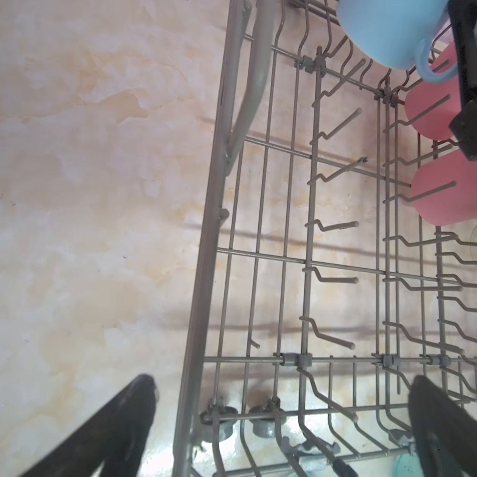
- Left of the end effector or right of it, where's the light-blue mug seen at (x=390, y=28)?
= right
